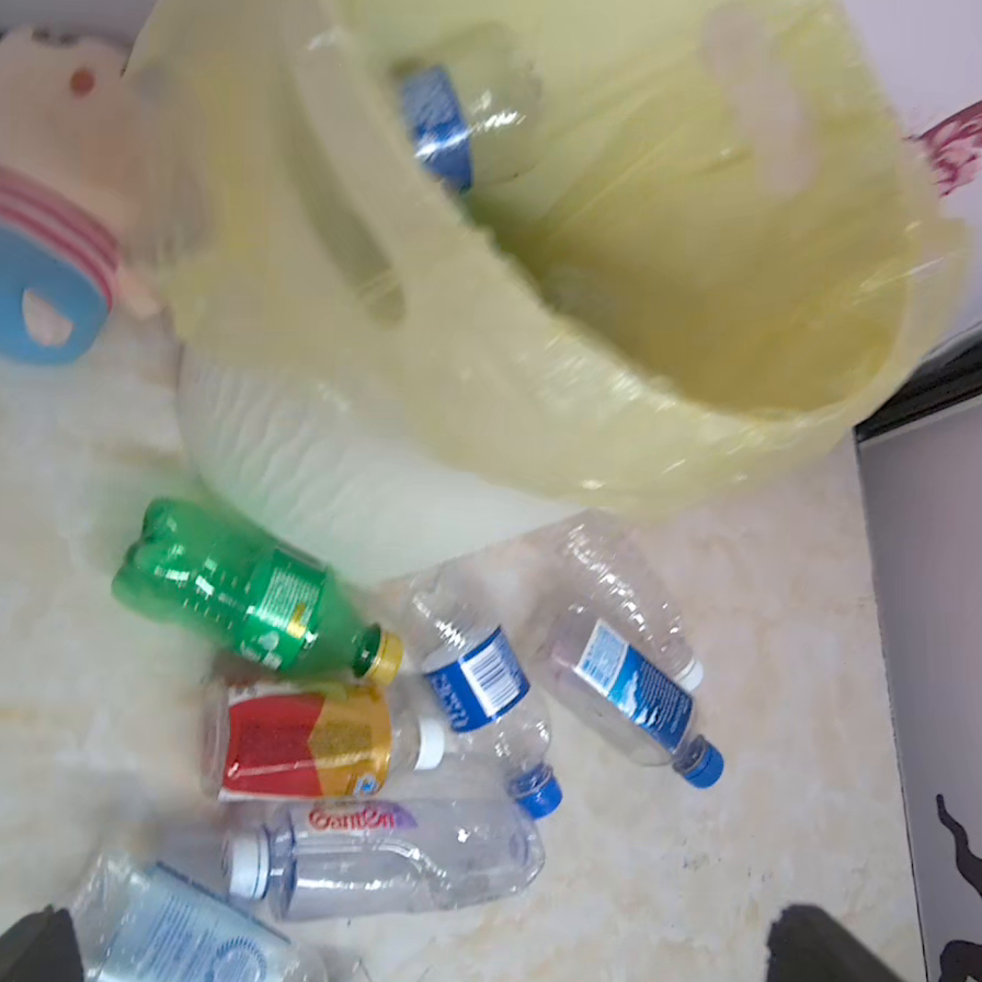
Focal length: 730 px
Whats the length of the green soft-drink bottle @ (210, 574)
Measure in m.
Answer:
0.157 metres
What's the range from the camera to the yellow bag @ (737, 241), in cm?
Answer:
36.2 centimetres
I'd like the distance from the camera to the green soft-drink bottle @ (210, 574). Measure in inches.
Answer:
14.9 inches
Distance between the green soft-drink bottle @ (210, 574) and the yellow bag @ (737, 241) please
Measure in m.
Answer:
0.306 metres
